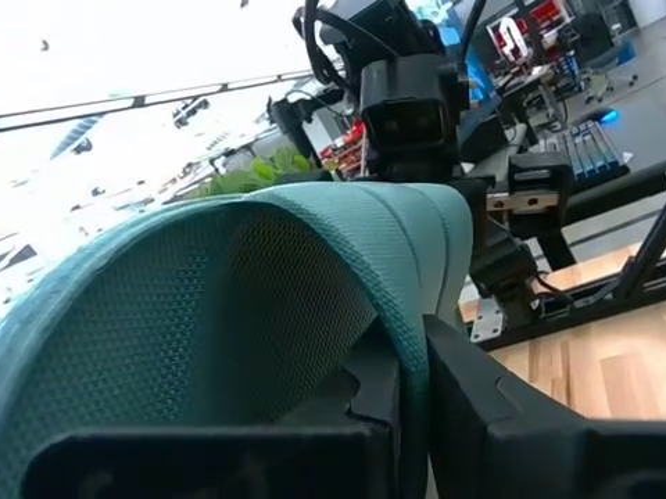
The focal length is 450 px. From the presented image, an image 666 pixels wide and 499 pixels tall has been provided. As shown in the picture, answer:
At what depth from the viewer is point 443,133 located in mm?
271

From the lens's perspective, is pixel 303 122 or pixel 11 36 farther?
pixel 11 36

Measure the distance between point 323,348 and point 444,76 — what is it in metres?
0.19

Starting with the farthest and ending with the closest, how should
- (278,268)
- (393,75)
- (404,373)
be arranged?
1. (393,75)
2. (278,268)
3. (404,373)

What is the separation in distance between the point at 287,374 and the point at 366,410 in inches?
3.17

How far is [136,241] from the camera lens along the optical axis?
102 mm

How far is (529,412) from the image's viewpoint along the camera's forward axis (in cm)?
5.9

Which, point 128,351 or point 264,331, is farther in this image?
point 264,331

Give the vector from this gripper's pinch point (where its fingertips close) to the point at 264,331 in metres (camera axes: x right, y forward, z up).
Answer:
(-0.038, 0.025, -0.004)

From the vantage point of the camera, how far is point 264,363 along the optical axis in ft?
0.44

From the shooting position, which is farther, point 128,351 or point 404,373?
point 128,351

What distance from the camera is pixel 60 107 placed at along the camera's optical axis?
147.93 inches

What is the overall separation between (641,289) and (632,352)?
0.296 ft

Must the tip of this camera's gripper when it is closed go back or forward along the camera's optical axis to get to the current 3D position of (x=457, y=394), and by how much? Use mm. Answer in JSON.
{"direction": "back", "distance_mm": 42}

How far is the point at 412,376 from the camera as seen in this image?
0.264 feet

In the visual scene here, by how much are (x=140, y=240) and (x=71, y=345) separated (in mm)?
25

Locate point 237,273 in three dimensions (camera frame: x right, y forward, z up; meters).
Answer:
(-0.026, 0.126, -0.007)

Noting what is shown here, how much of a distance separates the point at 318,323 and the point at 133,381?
0.172ft

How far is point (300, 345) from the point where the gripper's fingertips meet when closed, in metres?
0.04

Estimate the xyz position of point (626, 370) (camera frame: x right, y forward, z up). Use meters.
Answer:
(0.337, 0.488, -0.140)

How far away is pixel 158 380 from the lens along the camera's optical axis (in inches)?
4.37

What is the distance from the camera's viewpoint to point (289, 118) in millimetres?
1125

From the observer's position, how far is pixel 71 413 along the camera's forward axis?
0.09 m

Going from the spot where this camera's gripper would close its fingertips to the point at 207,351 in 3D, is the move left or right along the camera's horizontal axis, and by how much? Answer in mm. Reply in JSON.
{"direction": "left", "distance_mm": 51}

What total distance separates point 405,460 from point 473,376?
22mm

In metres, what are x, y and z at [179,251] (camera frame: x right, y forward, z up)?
(-0.037, 0.111, -0.001)

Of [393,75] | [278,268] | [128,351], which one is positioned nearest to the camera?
[128,351]
